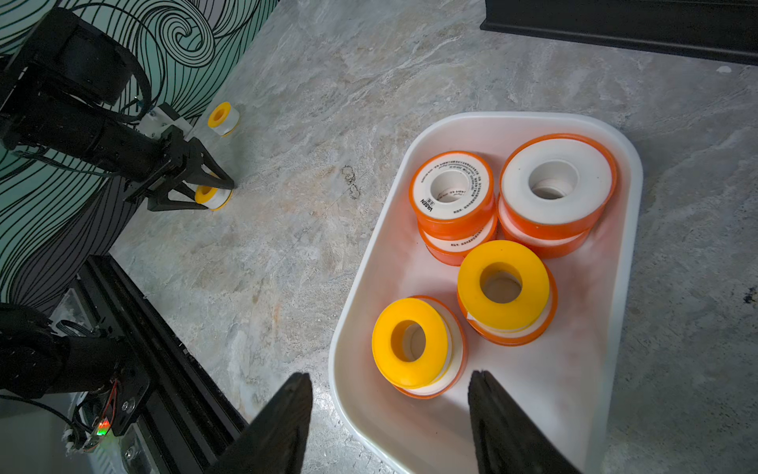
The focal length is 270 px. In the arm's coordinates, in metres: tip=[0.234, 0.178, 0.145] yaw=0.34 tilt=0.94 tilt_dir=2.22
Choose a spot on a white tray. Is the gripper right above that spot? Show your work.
White tray: pixel (556, 372)
Where the gripper would land: (442, 374)
Error right in the image ~ 0.073 m
Error up in the image ~ 0.002 m
Image right, in the arm's axes = (cos(yaw), sin(yaw)) = (cos(0.34), sin(0.34)) = (0.943, 0.333)
Image up, in the arm's axes = (-sin(yaw), cos(yaw)) = (-0.333, 0.943)
Move = error right * image right + error up * image up = 0.073 * (0.943, 0.333) + 0.002 * (-0.333, 0.943) = (0.068, 0.026) m
Target = tip + move = (0.234, 0.178) + (0.068, 0.026) = (0.302, 0.204) m
Length of the move = sqrt(0.068**2 + 0.026**2) = 0.073 m
Lined up (within 0.02 m)? 0.073 >= 0.02, so no
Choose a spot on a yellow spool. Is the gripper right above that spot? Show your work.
Yellow spool: pixel (496, 257)
Where the gripper would land: (442, 374)
Error right in the image ~ 0.044 m
Error up in the image ~ 0.071 m
Image right, in the arm's axes = (cos(yaw), sin(yaw)) = (cos(0.34), sin(0.34)) = (0.943, 0.333)
Image up, in the arm's axes = (-sin(yaw), cos(yaw)) = (-0.333, 0.943)
Move = error right * image right + error up * image up = 0.044 * (0.943, 0.333) + 0.071 * (-0.333, 0.943) = (0.018, 0.082) m
Target = tip + move = (0.234, 0.178) + (0.018, 0.082) = (0.252, 0.260) m
Length of the move = sqrt(0.018**2 + 0.082**2) = 0.084 m
Lined up (within 0.02 m)? 0.084 >= 0.02, so no
